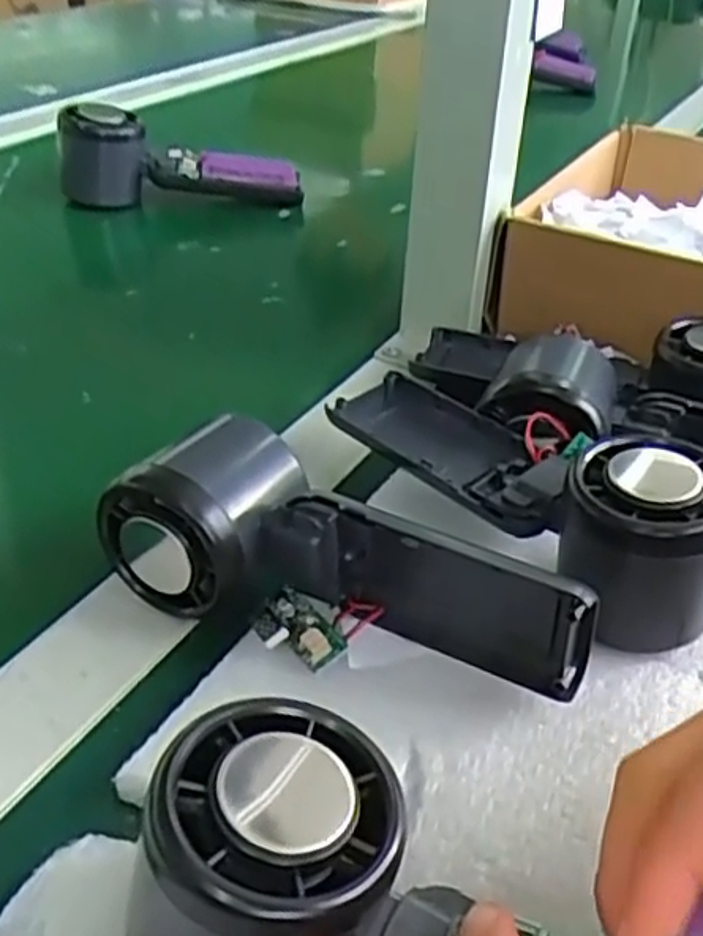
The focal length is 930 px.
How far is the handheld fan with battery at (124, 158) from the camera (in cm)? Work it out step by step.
Edges: (59, 172), (299, 172)
Actual size ≈ 16.4 cm
Size in the image = 299 - 59 = 240 px
Depth = focal length · actual size / size in the image = 930 · 16.4 / 240 = 63.5 cm
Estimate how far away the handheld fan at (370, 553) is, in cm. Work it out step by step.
Edges: (99, 498), (598, 611)
Actual size ≈ 16.8 cm
Size in the image = √((598 - 99)² + (611 - 498)²) = 512 px
Depth = focal length · actual size / size in the image = 930 · 16.8 / 512 = 30.5 cm
